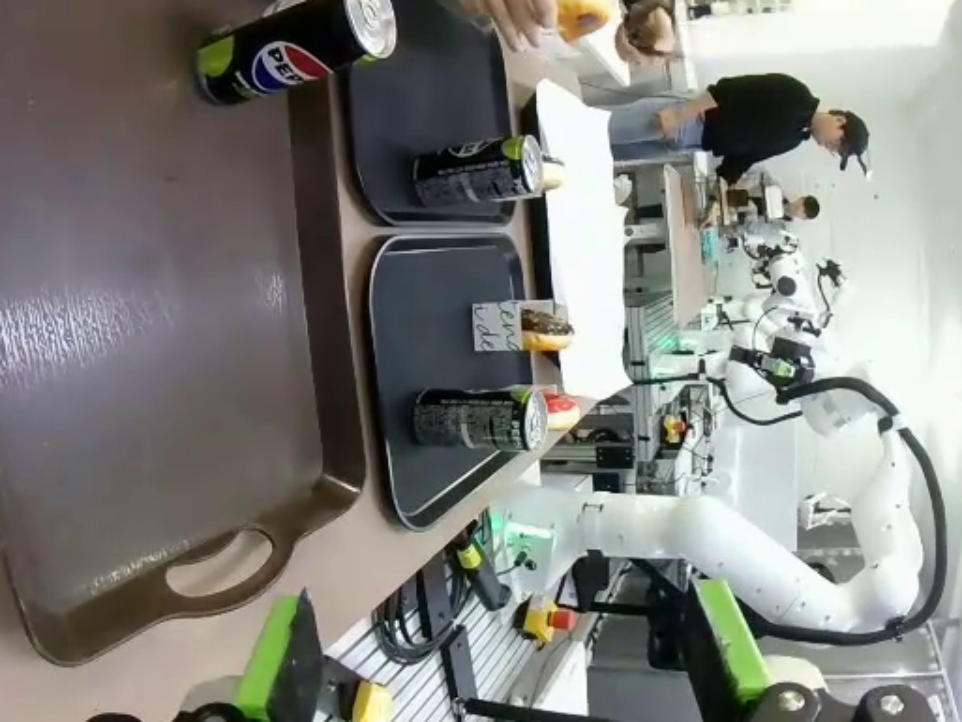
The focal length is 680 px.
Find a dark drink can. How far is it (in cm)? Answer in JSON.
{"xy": [501, 419], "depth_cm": 59.6}
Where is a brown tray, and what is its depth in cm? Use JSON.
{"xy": [150, 336], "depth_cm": 33.4}
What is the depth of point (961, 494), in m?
3.105
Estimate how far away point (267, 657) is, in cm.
10.7
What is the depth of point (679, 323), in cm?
270.3
